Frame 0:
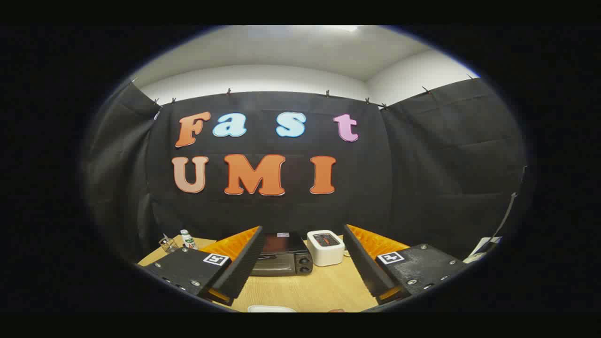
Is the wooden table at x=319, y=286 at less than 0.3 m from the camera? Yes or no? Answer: no
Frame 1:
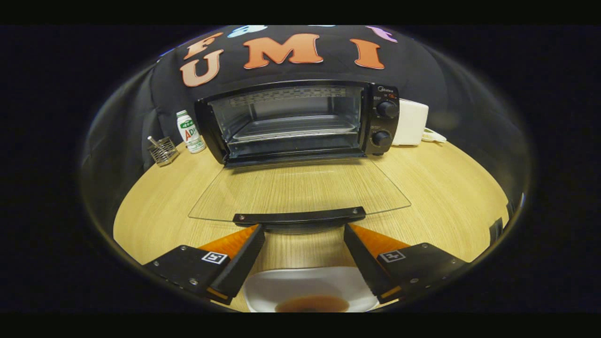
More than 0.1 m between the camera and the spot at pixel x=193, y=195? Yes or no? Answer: yes
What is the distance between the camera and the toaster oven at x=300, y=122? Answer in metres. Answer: 0.34
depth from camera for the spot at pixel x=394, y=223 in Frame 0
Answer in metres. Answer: 1.05
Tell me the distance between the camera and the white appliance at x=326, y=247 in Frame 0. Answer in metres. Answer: 0.55
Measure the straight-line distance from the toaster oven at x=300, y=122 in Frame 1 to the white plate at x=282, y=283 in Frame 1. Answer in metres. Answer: 0.35
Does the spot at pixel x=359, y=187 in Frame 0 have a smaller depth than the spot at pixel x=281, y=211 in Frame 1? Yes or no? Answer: no
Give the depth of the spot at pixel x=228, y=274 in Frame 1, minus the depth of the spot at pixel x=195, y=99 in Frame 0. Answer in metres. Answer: -0.75
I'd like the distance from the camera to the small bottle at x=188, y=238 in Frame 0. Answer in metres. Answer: 0.49
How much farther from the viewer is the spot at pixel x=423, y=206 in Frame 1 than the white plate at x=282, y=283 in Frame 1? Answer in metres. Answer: 0.06
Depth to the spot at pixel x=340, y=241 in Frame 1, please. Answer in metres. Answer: 0.17
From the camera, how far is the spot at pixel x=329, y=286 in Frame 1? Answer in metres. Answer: 0.12
